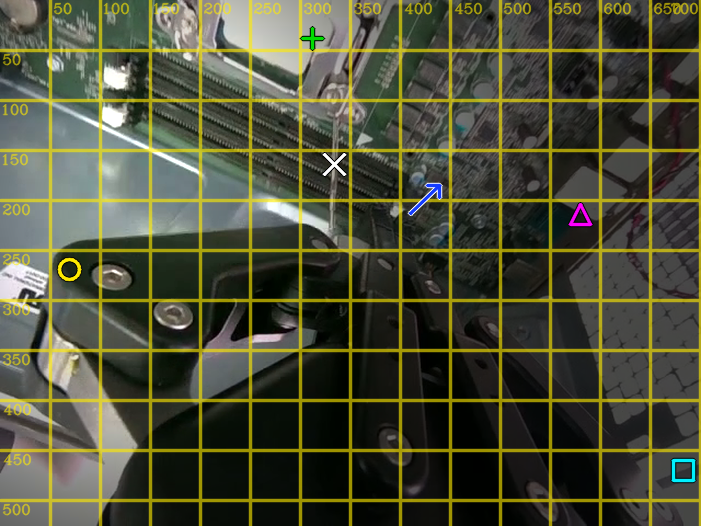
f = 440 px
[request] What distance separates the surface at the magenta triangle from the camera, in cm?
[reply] 20.1 cm
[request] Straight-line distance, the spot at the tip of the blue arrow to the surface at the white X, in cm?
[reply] 5.3 cm
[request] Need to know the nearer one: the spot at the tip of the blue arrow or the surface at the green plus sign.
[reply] the surface at the green plus sign
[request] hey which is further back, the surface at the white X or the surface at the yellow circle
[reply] the surface at the white X
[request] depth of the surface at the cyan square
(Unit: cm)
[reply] 11.6 cm
